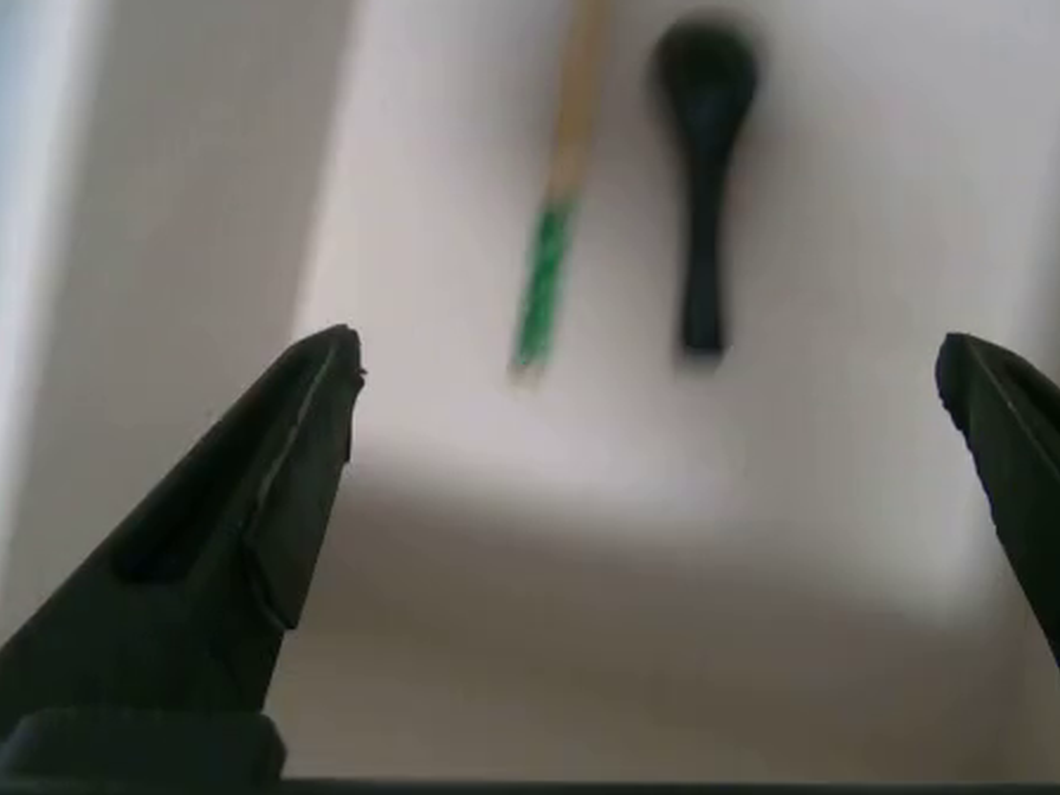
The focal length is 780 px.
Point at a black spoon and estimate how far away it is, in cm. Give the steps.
Position in the image: (703, 55)
Edge pixels: (706, 20), (706, 356)
Apparent span = 356 - 20 = 336 px
True span: about 14.0 cm
Distance from the camera = focal length * true span / apparent span = 780 * 14.0 / 336 = 32.5 cm
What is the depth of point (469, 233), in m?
0.336
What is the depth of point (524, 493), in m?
0.333
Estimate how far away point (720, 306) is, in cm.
31.8
